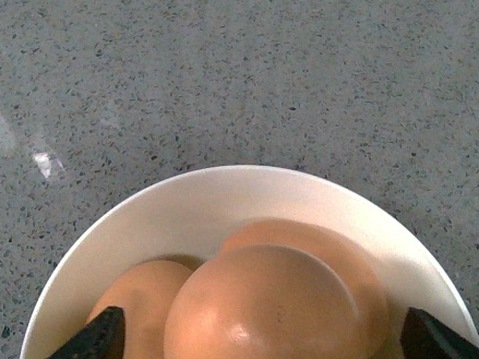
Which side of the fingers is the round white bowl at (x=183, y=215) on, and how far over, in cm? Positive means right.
-2.0
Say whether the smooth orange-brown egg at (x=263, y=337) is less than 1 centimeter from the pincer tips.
no
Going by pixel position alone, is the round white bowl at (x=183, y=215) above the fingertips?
yes
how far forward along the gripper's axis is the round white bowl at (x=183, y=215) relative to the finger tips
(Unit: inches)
1.7
